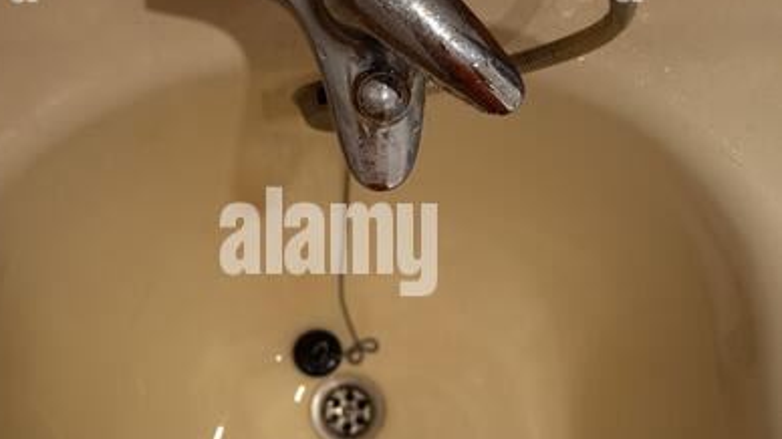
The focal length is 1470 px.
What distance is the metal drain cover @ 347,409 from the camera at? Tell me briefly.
About 1.39 m.
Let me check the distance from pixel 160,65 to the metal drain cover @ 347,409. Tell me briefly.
roughly 0.41 m
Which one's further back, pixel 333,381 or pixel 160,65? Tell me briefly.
The farther one is pixel 333,381.
